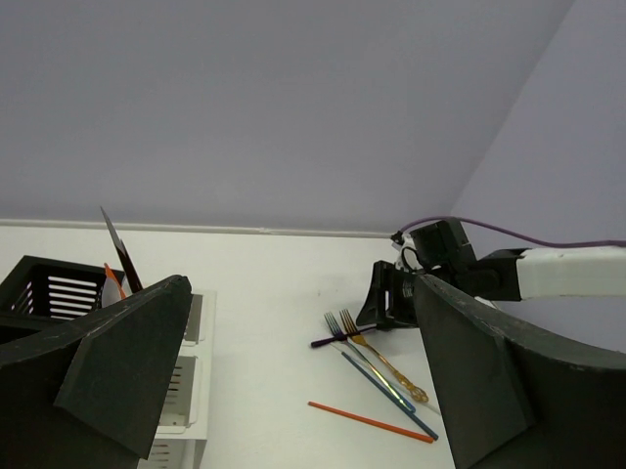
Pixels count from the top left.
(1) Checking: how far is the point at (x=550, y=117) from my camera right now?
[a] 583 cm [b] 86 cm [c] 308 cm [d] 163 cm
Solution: [b]
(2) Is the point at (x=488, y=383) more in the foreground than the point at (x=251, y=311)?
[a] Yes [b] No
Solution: [a]
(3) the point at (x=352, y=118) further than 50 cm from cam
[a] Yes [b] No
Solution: [a]
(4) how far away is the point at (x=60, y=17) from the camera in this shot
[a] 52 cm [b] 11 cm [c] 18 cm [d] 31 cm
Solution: [a]
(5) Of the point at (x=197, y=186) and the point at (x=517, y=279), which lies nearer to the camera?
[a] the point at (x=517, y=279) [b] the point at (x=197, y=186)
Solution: [a]
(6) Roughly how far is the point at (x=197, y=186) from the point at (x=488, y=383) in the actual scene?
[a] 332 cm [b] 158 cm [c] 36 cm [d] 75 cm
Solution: [d]
